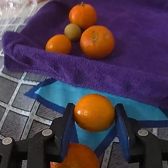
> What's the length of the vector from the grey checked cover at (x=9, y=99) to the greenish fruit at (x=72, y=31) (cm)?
~12.2 cm
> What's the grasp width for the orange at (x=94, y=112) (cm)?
~3.3 cm
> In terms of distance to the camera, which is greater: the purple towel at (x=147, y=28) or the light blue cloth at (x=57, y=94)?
the purple towel
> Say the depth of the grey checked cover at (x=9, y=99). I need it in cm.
~14.3 cm
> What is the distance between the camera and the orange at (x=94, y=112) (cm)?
~9.9 cm
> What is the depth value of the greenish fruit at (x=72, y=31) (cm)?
~17.5 cm
